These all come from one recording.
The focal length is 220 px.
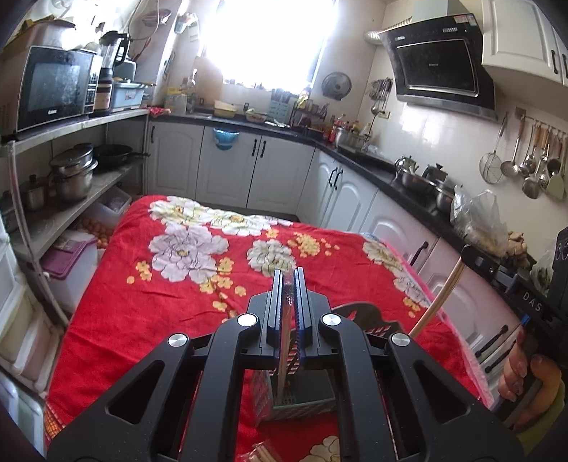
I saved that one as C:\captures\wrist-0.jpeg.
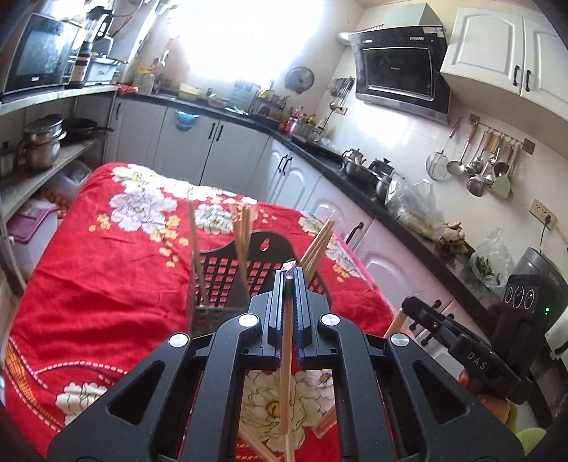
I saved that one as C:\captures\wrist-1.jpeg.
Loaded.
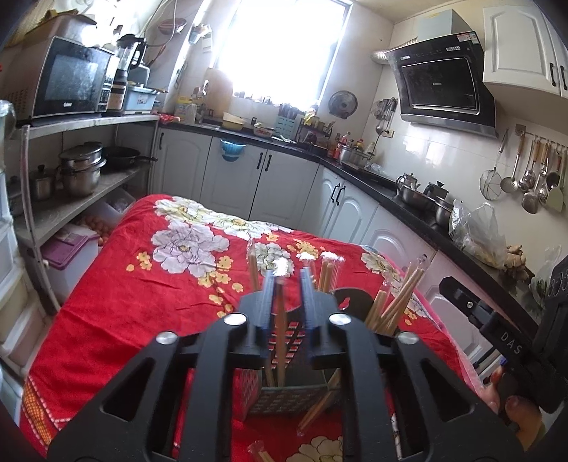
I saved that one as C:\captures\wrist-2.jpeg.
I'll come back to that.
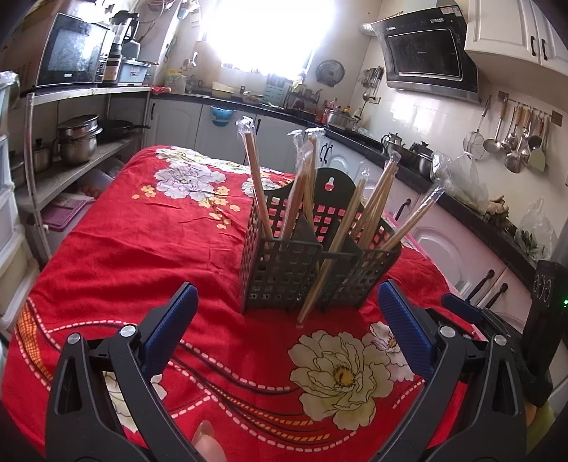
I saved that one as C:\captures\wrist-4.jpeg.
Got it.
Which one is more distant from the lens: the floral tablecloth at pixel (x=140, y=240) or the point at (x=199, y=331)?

floral tablecloth at pixel (x=140, y=240)

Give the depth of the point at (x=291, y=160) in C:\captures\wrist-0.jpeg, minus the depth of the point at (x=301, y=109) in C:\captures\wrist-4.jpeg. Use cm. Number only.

-29.1

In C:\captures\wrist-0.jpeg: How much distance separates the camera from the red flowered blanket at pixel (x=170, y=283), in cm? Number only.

34.1

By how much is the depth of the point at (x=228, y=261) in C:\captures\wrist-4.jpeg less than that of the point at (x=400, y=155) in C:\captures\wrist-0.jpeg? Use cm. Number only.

113.4

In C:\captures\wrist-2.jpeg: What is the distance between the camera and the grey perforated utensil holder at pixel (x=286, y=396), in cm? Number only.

15.6

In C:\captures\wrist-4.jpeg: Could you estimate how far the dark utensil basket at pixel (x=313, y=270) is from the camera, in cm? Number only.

23.2

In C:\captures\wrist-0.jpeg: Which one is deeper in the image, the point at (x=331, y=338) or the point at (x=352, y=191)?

point at (x=352, y=191)

